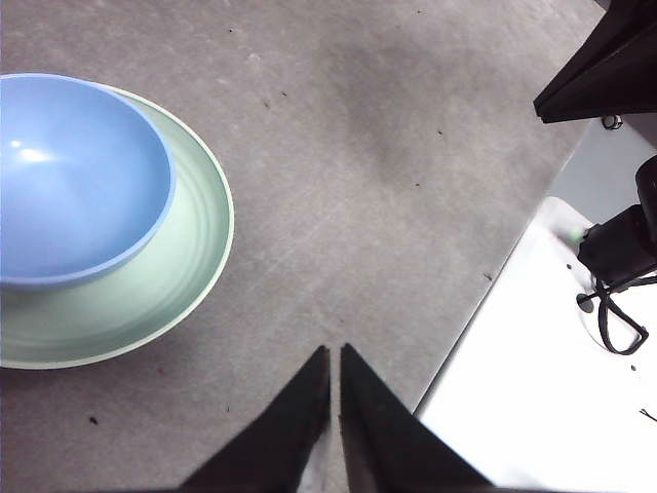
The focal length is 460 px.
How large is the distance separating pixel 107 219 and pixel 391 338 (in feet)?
0.699

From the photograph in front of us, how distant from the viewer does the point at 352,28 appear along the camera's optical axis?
20.00 inches

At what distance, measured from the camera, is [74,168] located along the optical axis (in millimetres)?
281

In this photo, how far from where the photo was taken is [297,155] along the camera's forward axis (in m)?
0.400

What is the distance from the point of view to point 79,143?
0.278 metres

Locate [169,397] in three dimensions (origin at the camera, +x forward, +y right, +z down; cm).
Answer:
(28.2, -10.0, 9.1)

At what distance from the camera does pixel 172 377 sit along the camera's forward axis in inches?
11.36

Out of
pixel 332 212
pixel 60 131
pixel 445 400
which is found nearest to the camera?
pixel 60 131

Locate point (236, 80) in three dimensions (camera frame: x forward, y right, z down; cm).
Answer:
(41.0, -8.7, -14.6)

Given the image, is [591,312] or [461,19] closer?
[591,312]

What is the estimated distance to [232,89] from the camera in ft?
1.326

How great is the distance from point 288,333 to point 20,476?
168 millimetres

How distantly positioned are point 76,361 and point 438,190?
13.12 inches

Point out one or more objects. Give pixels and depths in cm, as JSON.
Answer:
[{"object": "white panel", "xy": [533, 391], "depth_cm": 38.1}, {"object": "plate", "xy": [155, 293], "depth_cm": 27.0}]

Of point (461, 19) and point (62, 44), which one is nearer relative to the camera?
point (62, 44)

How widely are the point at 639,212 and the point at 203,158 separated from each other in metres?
0.390

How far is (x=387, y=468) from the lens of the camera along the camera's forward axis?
0.070m

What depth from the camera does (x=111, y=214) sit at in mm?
277
